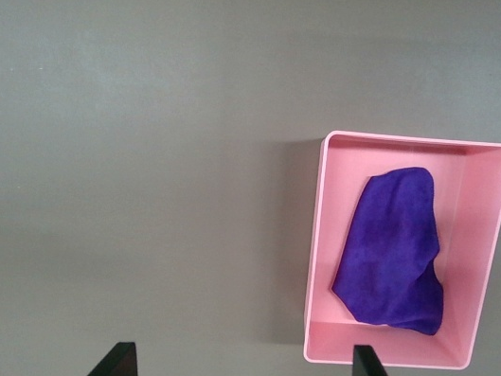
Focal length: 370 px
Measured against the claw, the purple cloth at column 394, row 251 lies right.
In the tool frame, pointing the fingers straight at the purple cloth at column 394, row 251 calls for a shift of 20.1 centimetres right and 3.6 centimetres down.
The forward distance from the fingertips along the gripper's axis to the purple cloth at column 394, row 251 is 39.6 centimetres.
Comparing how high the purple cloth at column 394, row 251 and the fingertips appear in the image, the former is higher.
